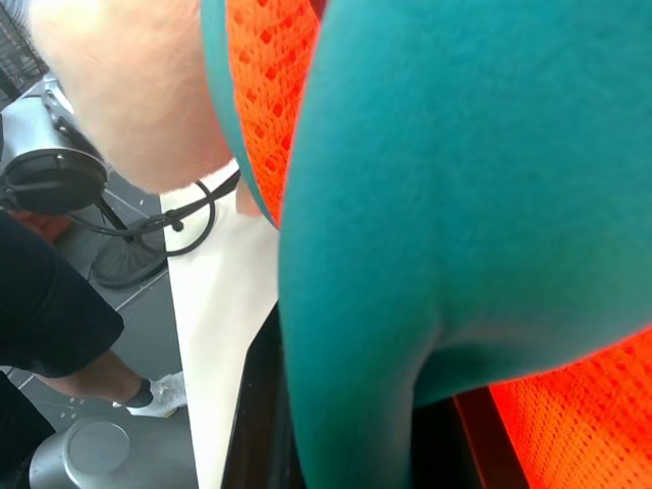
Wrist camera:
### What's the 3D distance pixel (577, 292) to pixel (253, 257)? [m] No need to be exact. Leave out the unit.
0.28

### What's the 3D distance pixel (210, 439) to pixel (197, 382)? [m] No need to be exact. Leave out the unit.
0.04

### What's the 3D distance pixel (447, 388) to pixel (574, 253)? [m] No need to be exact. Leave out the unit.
0.03

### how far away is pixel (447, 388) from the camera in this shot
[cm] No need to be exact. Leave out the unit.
6

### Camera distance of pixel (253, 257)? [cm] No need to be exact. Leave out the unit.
32

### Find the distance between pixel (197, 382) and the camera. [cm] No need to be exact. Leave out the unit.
27

